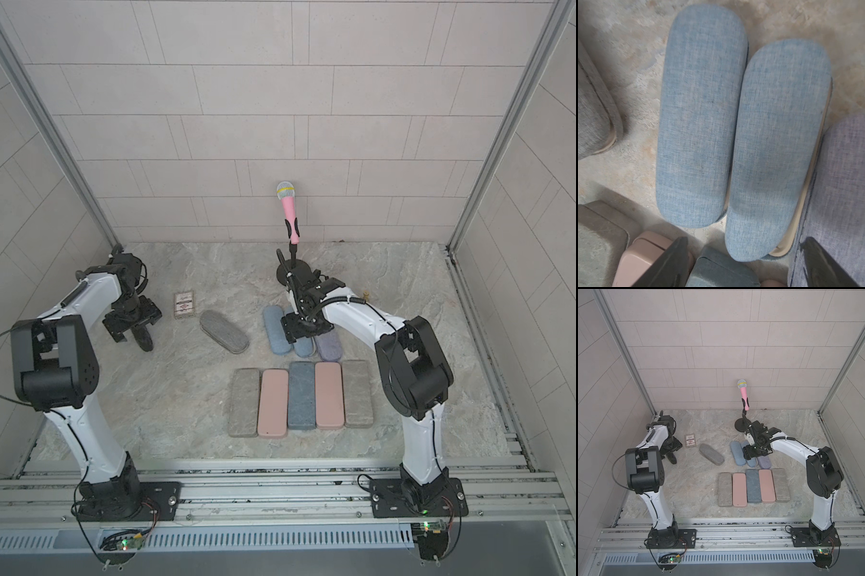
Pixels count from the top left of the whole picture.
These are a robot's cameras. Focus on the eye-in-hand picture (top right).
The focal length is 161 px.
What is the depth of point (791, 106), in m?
0.104
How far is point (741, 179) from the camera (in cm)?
11.9
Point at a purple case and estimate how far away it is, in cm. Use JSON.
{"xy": [857, 193], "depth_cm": 10.8}
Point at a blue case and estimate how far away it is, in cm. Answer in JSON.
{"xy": [700, 118], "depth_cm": 11.8}
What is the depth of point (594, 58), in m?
0.170
